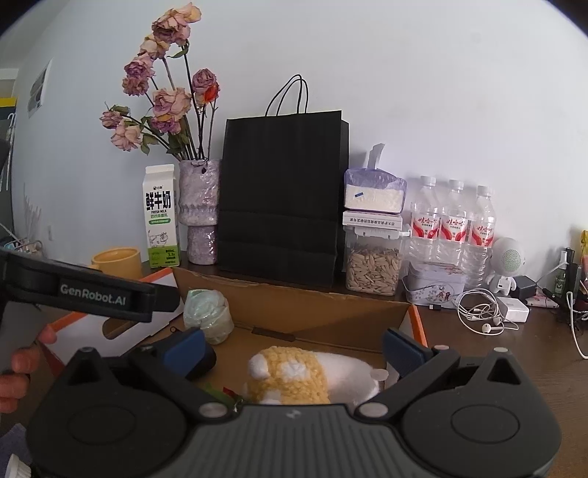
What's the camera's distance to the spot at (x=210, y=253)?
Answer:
Close to 60.7 cm.
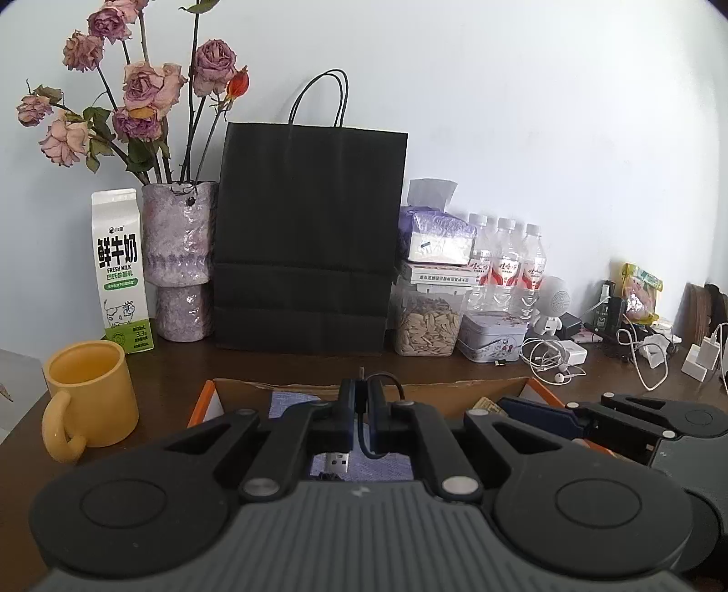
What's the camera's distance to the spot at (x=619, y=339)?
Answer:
Close to 60.2 cm.
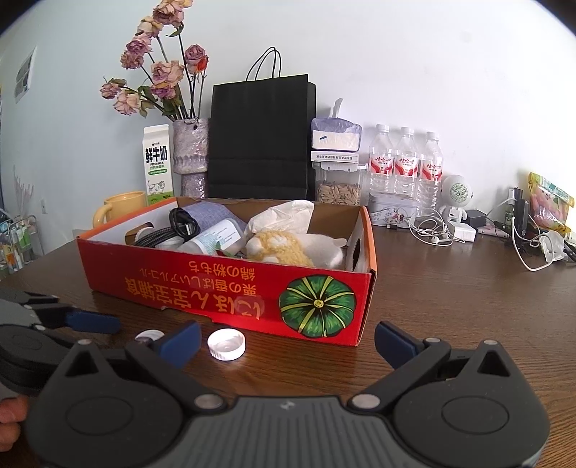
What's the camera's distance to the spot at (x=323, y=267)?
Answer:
Close to 30.2 cm.
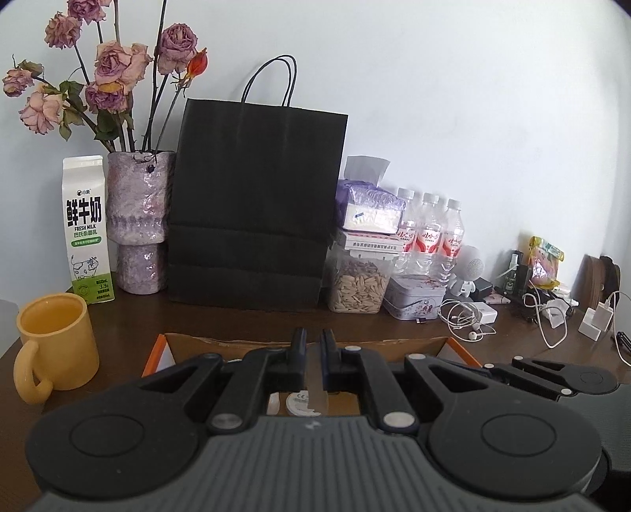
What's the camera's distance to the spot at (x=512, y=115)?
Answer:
Close to 55.4 cm.
